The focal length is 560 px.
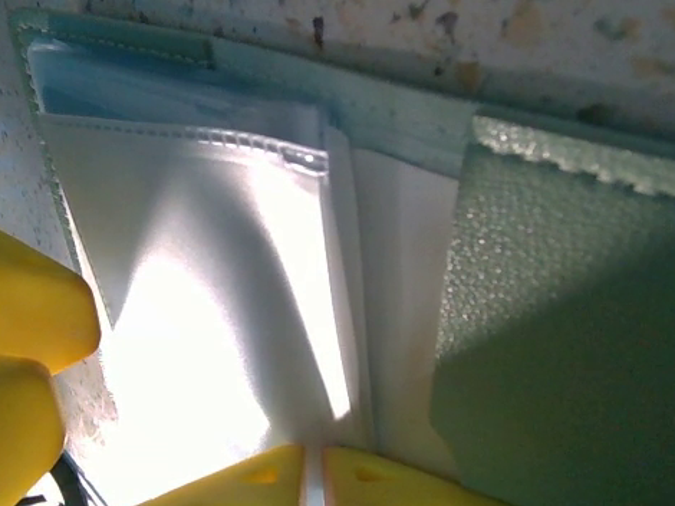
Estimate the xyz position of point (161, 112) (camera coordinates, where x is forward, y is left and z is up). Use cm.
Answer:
(8.0, 2.5, 2.0)

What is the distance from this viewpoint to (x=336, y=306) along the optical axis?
0.241 ft

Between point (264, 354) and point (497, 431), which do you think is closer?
point (497, 431)

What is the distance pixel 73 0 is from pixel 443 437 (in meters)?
0.10

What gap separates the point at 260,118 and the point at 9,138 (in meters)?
0.14

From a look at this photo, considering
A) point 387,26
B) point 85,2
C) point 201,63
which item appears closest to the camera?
point 387,26

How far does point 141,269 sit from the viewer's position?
10.6 centimetres

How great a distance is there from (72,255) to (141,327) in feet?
0.19

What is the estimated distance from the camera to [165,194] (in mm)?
88

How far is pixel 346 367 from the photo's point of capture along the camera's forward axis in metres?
0.08

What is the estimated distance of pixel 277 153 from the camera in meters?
0.07

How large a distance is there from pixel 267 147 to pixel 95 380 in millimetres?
165

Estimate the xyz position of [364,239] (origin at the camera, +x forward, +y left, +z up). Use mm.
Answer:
(70, -3, 2)

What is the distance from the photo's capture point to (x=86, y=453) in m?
0.26

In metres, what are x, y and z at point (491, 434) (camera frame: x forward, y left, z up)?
(0.067, -0.018, -0.021)

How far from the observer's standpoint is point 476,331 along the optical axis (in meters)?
0.06

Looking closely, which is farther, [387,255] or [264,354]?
[264,354]

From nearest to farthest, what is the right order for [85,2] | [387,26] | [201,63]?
[387,26] → [201,63] → [85,2]

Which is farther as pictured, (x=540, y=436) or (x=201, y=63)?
(x=201, y=63)

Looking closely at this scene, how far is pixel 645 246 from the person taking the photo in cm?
4.8

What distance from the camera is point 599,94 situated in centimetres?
4.8

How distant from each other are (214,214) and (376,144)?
2.9cm

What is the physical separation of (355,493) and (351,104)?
0.05m
